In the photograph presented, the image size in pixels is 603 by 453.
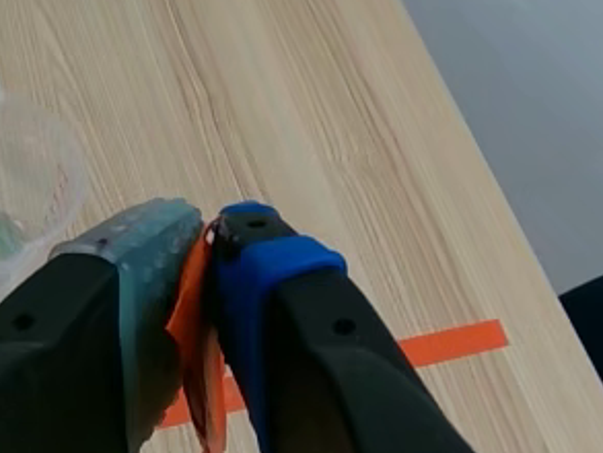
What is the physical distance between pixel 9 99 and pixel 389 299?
0.883ft

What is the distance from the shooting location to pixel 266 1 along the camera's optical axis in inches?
25.02

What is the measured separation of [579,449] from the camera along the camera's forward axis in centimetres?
53.1

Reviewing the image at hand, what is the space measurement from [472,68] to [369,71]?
18.79 inches

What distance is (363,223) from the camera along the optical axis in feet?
1.825

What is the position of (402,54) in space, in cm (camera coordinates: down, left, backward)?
(-14.3, -8.3, -66.9)

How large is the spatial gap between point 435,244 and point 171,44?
0.235 metres

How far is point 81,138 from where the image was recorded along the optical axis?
0.500m

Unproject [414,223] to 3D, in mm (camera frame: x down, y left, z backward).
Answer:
(-2, -80, -575)

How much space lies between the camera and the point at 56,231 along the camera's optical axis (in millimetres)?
374

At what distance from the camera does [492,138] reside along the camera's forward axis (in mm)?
1165

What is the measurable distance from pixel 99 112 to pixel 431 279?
0.248m

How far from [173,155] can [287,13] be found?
184 mm

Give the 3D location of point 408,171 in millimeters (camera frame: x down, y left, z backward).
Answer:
(-41, -79, -600)

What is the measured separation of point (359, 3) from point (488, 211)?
211 mm

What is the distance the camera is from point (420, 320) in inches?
21.03

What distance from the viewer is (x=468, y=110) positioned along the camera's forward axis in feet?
3.720

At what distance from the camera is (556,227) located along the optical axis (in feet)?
4.173
